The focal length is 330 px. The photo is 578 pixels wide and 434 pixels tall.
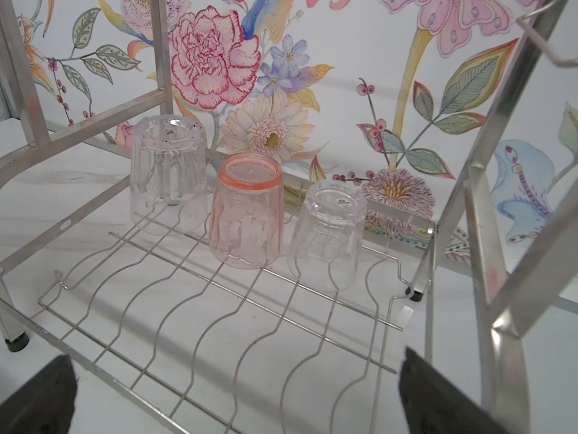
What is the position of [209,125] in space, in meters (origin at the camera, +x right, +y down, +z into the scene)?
(-0.126, -0.134, 0.491)

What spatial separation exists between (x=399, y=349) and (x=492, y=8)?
0.314 m

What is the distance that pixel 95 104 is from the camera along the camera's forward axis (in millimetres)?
538

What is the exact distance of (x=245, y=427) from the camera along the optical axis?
0.261 metres

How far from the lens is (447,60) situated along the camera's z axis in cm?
37.1

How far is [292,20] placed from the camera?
38.7cm

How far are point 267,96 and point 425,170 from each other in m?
0.219

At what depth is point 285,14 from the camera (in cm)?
38.5

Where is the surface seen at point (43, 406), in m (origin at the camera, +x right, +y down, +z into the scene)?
(-0.060, 0.043, 0.076)

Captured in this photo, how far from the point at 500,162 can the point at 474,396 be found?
0.234 m

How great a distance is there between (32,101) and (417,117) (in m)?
0.391

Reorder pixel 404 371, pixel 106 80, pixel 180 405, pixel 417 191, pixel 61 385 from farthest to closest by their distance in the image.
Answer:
pixel 106 80 > pixel 417 191 > pixel 180 405 > pixel 404 371 > pixel 61 385

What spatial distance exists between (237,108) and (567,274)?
402 millimetres

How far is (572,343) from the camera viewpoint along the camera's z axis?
379 mm

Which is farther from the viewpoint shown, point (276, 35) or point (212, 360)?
point (276, 35)

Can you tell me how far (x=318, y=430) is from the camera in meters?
0.271

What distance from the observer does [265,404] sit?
27.5 centimetres

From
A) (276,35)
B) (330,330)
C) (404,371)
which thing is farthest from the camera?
(276,35)

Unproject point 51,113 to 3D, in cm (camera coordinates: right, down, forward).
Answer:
(-48.3, -19.5, 58.5)

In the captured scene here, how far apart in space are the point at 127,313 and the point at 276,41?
0.341 meters

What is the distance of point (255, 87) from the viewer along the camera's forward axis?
44.2 centimetres

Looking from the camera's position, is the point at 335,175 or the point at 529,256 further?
the point at 335,175

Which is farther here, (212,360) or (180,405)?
(212,360)
